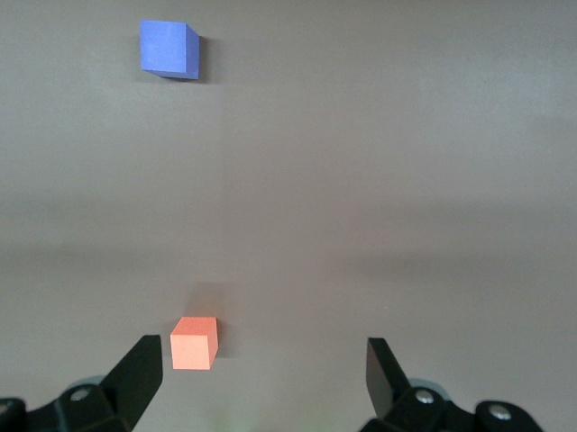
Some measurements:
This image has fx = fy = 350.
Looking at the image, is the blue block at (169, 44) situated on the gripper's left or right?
left
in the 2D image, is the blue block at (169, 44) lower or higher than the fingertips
Higher.
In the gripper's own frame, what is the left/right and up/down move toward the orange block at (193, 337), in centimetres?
14.0 to the left, 17.5 down
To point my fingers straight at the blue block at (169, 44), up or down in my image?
up
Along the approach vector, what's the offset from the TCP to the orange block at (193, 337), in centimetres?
37.2
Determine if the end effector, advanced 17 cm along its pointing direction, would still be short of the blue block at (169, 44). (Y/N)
Y.
